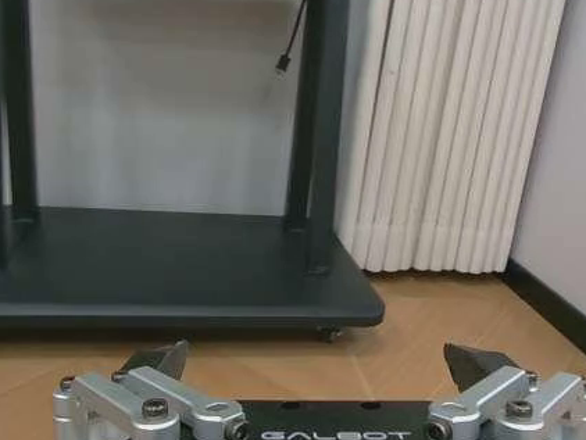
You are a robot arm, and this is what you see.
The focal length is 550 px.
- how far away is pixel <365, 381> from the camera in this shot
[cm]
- 80.9 cm
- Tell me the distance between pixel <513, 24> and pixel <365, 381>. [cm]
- 70.3 cm
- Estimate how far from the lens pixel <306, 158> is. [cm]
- 106.9 cm
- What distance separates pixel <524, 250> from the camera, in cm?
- 115.1 cm
